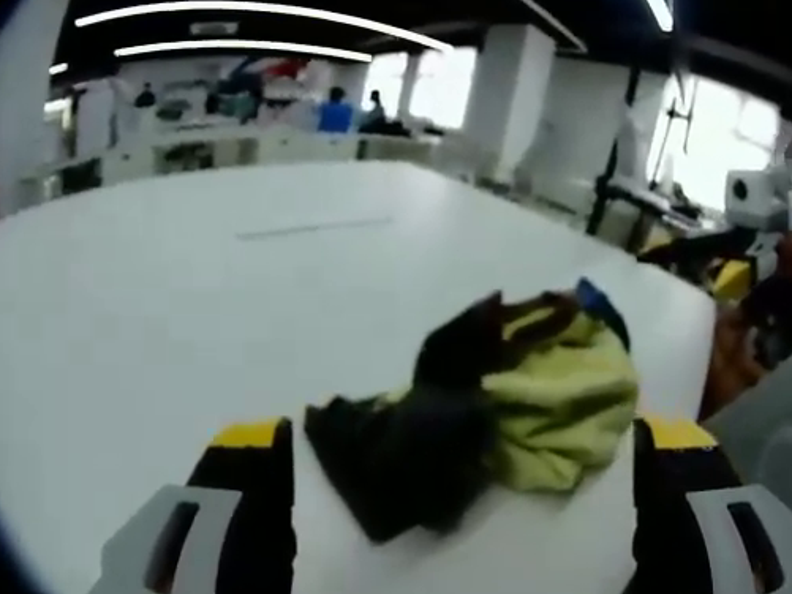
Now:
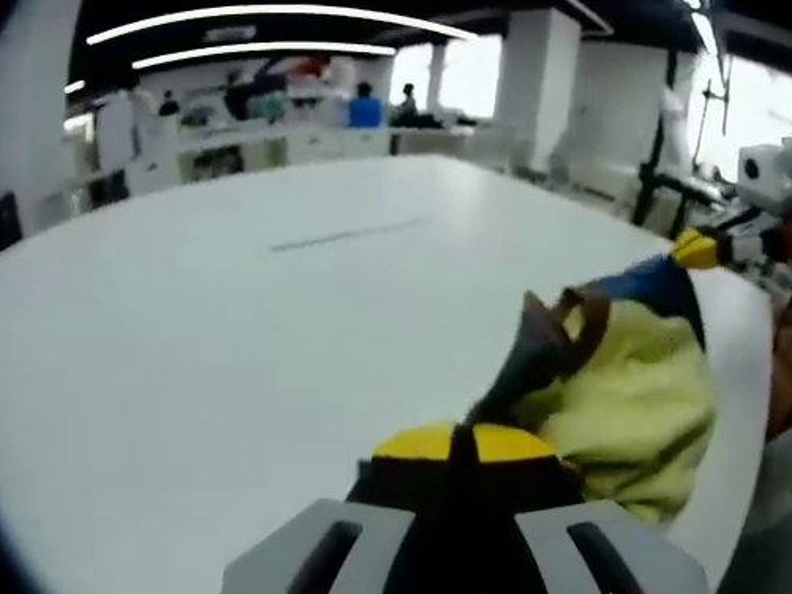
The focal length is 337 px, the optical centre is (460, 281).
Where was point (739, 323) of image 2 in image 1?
[681, 323]
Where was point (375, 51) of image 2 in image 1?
[351, 56]
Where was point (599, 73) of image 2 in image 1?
[570, 90]
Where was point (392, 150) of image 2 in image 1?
[359, 155]
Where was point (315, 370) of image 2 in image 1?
[276, 342]
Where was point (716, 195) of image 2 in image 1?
[666, 207]
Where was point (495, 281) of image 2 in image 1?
[444, 277]
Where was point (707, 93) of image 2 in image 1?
[671, 113]
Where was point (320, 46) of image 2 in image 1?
[297, 48]
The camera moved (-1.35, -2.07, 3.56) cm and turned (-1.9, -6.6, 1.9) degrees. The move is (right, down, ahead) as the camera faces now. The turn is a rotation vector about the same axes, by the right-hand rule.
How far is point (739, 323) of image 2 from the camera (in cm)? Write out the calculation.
Same point in image 1: (681, 323)
Lens distortion: too large to triangulate
Depth by eye ≈ 38.0 cm
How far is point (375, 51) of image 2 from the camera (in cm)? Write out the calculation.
Same point in image 1: (351, 56)
Lens distortion: too large to triangulate
Depth by eye ≈ 527.9 cm
